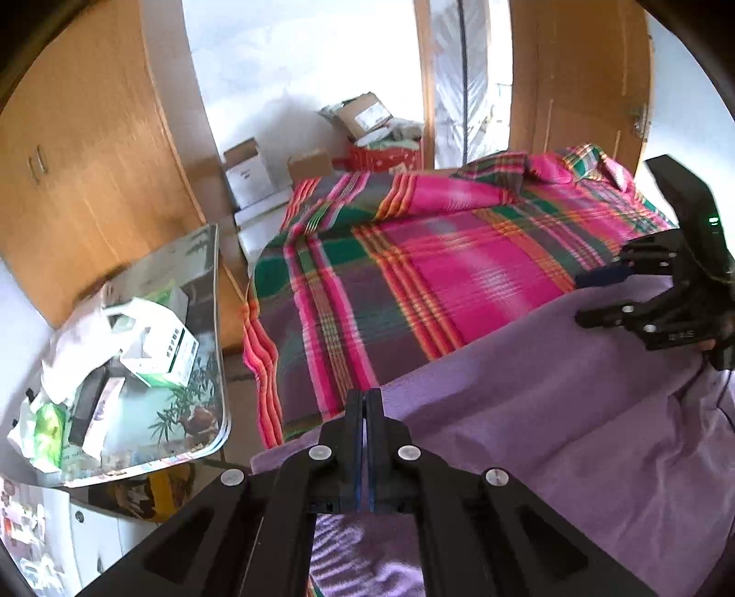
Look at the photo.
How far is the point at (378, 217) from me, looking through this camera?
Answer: The point at (378, 217) is at a depth of 29.5 cm.
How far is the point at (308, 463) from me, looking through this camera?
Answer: The point at (308, 463) is at a depth of 7.5 cm.
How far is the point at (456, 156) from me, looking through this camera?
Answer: The point at (456, 156) is at a depth of 160.5 cm.
